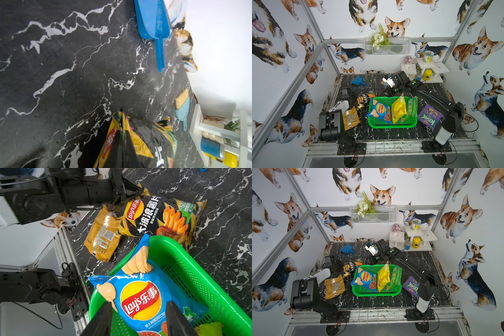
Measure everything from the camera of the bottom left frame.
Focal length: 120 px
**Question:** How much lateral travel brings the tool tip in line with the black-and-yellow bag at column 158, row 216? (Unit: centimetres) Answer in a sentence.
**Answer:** I need to move sideways to line up with the black-and-yellow bag at column 158, row 216, and the move is 4.8cm right.

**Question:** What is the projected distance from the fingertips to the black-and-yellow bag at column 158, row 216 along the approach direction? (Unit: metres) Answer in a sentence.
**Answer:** For the fingertips to be even with the black-and-yellow bag at column 158, row 216, the arm must advance 0.252m.

